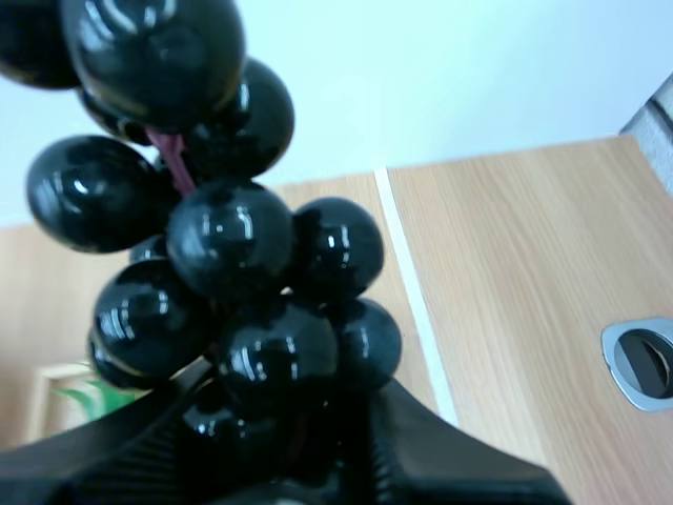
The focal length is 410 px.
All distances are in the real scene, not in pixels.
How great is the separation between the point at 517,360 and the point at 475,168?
18.6 cm

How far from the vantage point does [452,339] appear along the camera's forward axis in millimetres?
329

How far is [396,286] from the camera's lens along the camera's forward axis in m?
0.348

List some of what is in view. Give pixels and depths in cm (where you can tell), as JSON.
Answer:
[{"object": "grapes", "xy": [231, 263]}, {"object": "grey round fitting", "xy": [641, 363], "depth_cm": 32.1}]

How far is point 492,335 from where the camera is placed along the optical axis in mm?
330

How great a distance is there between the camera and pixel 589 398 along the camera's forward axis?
1.016 ft

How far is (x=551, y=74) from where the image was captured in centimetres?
32.9

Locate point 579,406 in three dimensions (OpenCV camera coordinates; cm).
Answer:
(18.3, 11.4, 30.7)

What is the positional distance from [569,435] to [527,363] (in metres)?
0.057

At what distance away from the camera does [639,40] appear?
1.034 feet

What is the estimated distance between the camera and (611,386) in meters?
0.313

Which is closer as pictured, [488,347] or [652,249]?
[488,347]

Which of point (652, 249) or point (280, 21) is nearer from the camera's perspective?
point (280, 21)

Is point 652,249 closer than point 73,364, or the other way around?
point 73,364

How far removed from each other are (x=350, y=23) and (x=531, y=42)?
14.0cm

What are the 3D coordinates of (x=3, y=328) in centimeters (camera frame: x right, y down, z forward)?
(-27.6, 5.9, 33.2)

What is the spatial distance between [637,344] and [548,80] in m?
0.228

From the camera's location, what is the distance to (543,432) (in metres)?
0.300
